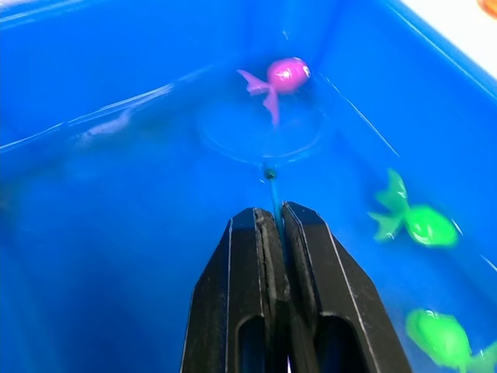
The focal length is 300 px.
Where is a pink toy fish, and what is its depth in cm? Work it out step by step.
Pixel: (289, 73)
Edge pixels: (263, 93), (303, 62)
Span in the image = √((303 − 263)² + (93 − 62)²) = 51 px
Physical span ≈ 2.6 cm
Distance = focal length × physical span ÷ span in the image = 300 × 2.6 ÷ 51 = 15.3 cm
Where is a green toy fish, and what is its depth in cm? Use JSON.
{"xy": [429, 228], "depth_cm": 13.1}
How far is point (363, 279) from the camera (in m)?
0.063
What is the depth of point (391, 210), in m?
0.141
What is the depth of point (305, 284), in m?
0.062
